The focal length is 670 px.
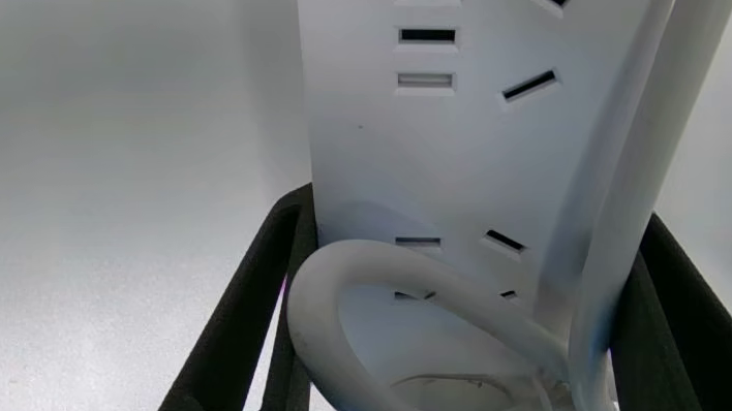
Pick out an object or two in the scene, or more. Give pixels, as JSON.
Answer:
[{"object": "power strip", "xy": [443, 128]}]

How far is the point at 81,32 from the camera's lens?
0.627 feet

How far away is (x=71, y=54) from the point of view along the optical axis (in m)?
0.192

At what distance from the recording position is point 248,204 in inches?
8.04

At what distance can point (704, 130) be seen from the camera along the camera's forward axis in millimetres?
218

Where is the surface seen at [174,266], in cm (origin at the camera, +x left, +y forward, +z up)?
(5.8, 20.5, -1.9)

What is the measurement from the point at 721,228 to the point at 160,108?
7.37 inches

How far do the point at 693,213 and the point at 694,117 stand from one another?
3.2 centimetres

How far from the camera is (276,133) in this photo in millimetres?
202

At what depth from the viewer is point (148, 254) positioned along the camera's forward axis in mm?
204

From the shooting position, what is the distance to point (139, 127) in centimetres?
19.7

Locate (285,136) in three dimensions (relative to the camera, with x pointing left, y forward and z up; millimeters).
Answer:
(23, 202, 20)

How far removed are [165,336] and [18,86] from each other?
83 mm

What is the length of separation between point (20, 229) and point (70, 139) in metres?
0.031

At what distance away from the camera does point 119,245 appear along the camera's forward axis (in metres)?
0.202
